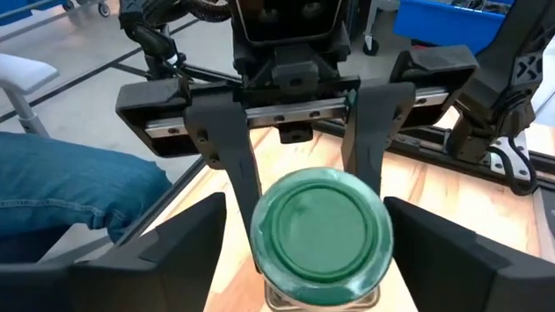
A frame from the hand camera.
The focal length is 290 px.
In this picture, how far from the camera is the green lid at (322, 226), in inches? ~3.4 inches
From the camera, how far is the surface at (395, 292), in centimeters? ~31.1 centimeters
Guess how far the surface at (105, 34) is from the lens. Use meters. ~2.692 meters
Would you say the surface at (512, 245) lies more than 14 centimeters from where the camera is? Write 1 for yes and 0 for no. 1
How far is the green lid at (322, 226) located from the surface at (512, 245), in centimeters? ~39.0 centimeters
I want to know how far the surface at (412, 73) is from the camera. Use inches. ~5.8 inches
